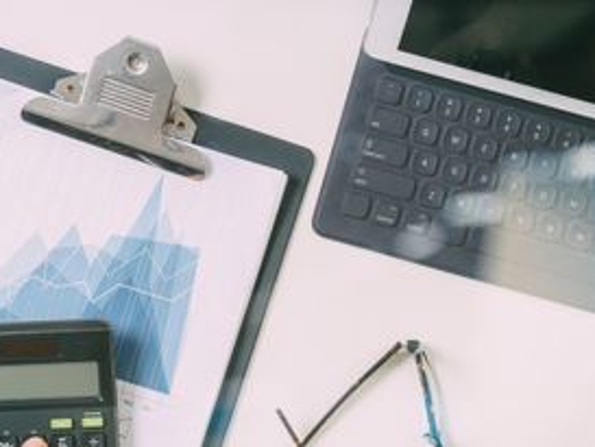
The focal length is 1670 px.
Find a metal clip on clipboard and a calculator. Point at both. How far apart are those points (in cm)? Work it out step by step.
Metal clip on clipboard: pixel (125, 110), depth ~ 100.8 cm
Calculator: pixel (38, 404), depth ~ 100.2 cm
Gap in the image plane ~ 18.5 cm
Depth gap = 100.8 - 100.2 = 0.6 cm
Distance = sqrt(gap in the image plane**2 + depth gap**2) = sqrt(18.5**2 + 0.6**2) = 18.5 cm
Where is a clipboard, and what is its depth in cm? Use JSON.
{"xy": [114, 136], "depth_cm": 100.7}
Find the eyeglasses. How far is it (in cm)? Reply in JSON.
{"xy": [430, 437], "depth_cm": 101.8}
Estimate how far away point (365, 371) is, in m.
1.023
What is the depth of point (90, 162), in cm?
101.4
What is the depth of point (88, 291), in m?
1.015
